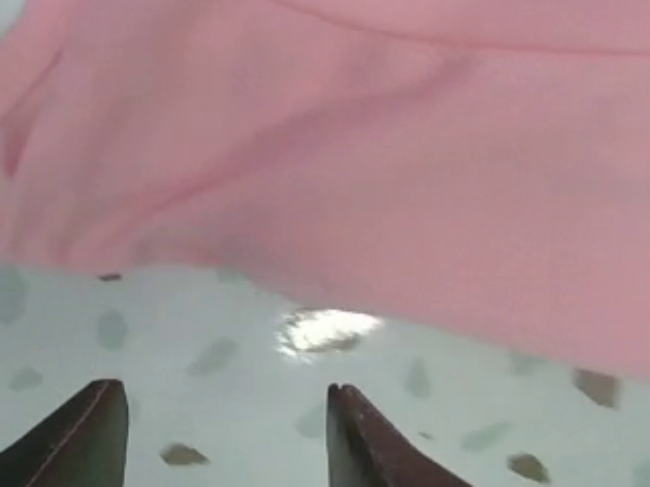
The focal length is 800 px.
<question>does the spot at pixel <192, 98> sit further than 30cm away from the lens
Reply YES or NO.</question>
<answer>NO.</answer>
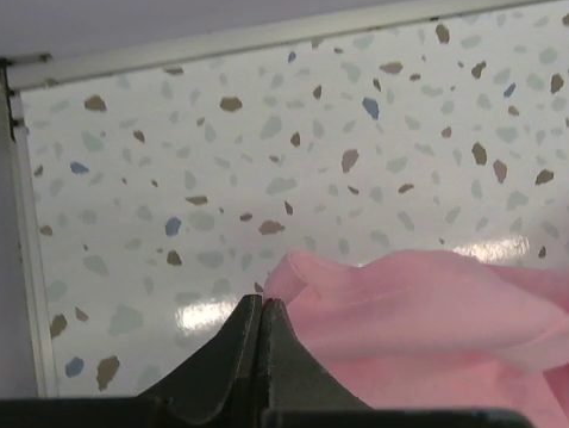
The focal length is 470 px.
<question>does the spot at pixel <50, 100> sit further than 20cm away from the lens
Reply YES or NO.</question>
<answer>YES.</answer>
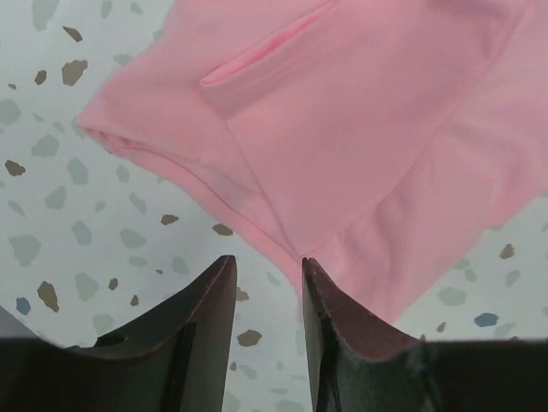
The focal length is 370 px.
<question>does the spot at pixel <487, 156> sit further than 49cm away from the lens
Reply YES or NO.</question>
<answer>NO.</answer>
